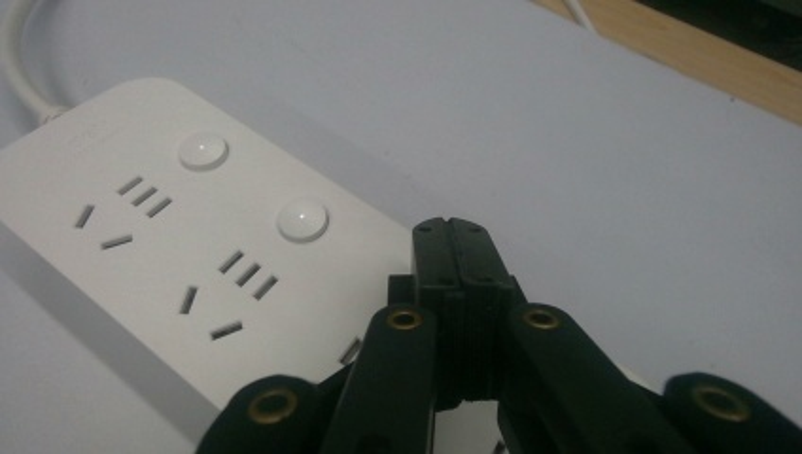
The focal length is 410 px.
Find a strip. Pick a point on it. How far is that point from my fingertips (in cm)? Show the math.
Where the fingertips would meet: at (433, 250), depth ≈ 11.2 cm
Strip: at (173, 256), depth ≈ 11.3 cm
Ahead = object depth − fingertip depth = 11.3 − 11.2 = 0.1 cm
Right of the fingertips ≈ -7.2 cm
Down from the fingertips ≈ 0.2 cm
Distance = √(ahead² + right² + down²) = √(0.1² + (-7.2)² + 0.2²) = 7.2 cm
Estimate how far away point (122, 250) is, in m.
0.11
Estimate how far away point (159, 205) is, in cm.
12.0
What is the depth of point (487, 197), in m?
0.17
